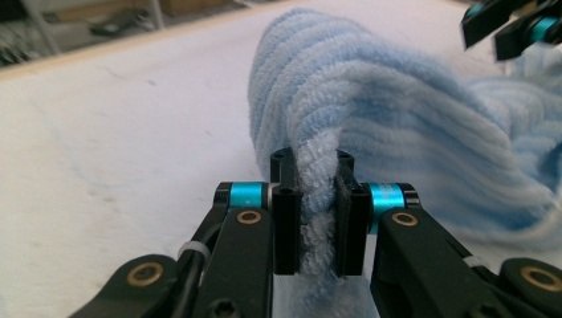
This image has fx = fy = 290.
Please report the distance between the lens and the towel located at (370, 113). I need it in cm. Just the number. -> 12.0
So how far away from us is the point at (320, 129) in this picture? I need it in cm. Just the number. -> 9.9
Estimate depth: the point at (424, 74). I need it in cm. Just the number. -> 11.3
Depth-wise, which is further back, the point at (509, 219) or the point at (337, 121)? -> point at (509, 219)
